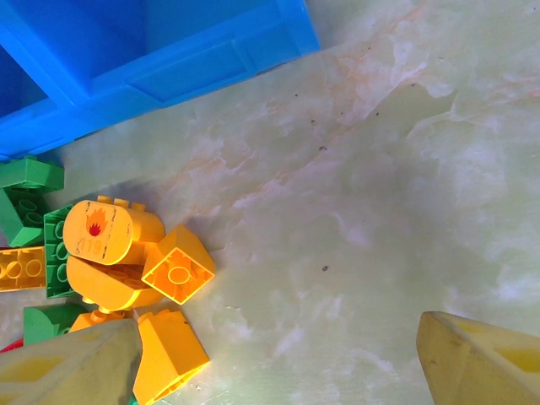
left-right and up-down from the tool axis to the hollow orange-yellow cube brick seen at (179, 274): Left by 5.9 centimeters, then down by 5.2 centimeters.
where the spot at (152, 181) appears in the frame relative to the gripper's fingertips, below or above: Above.
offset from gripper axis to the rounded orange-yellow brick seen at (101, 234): Left by 11.3 centimeters, then down by 3.6 centimeters.
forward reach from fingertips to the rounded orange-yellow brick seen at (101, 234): 11.5 centimeters.
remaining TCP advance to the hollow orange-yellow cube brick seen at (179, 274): 9.5 centimeters.
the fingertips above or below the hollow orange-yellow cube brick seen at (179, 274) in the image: Below.
